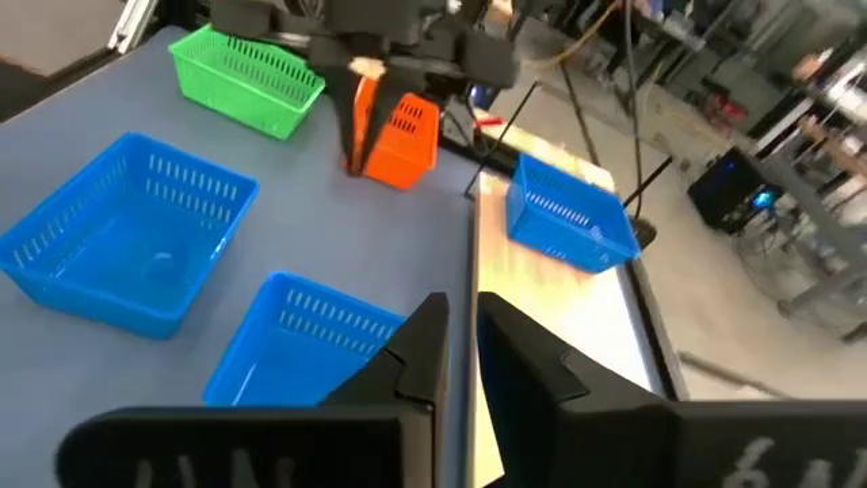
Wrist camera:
Prompt: Please report the left/right offset of the orange basket at x=401, y=160 from the gripper. (Unit: cm) Round it.
Response: left: 5

Prompt: Is the fingertip distance to the blue basket at x=110, y=255 shorter than 47 cm? Yes or no?
Response: yes

Prompt: If the end effector travels 58 cm straight along where it's pointed, does it stop short of the orange basket at x=401, y=160? Yes or no?
Response: no

